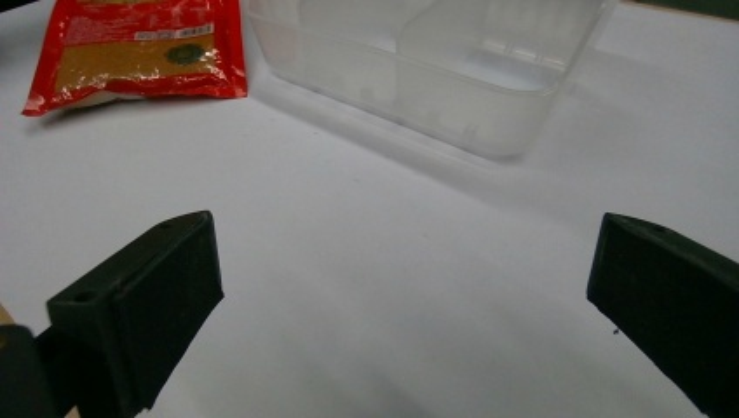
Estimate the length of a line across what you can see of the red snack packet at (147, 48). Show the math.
Real span ≈ 15.0 cm
Edges: (41, 58), (240, 40)
Apparent span = sqrt((240 - 41)^2 + (58 - 40)^2) = 200 px
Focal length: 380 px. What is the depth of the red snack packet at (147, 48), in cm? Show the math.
Distance = focal length * real span / apparent span = 380 * 15.0 / 200 = 28.5 cm
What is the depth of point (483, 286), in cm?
17.1
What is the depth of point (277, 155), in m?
0.23
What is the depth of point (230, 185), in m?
0.22
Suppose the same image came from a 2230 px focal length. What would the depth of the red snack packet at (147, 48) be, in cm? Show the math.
Distance = focal length * real span / apparent span = 2230 * 15.0 / 200 = 167.2 cm
